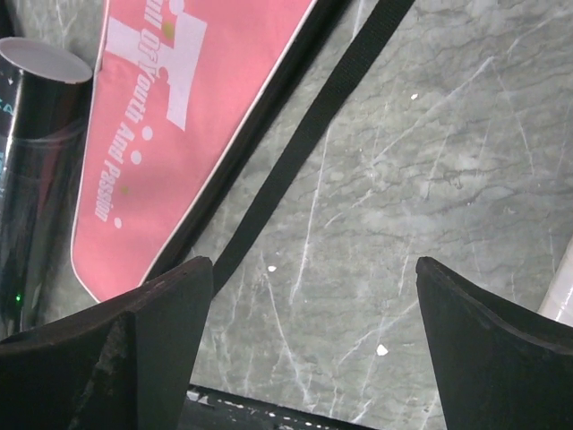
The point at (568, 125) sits 0.19 metres from the camera.
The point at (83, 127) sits 0.39 metres from the camera.
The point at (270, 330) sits 0.34 metres from the camera.
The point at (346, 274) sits 0.29 metres from the camera.
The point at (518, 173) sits 0.21 metres from the camera.
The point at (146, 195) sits 0.36 metres from the camera.
